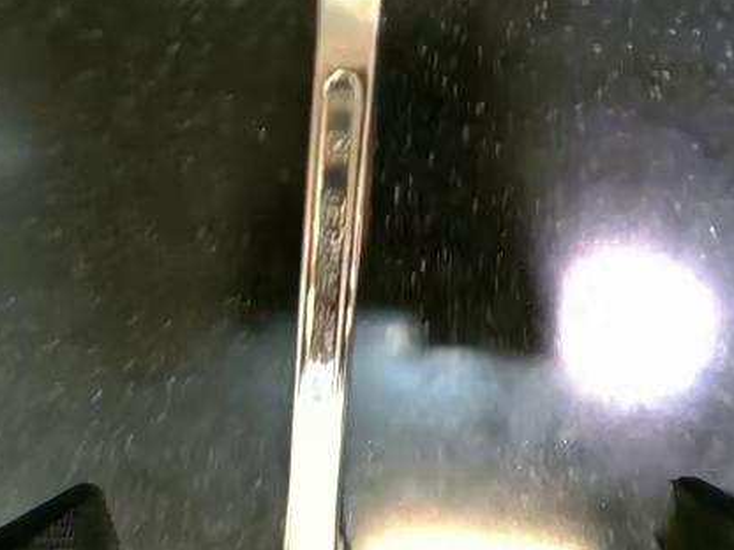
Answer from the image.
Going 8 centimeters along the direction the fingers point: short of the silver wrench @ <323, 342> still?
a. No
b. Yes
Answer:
a
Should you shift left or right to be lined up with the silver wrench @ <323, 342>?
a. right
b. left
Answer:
b
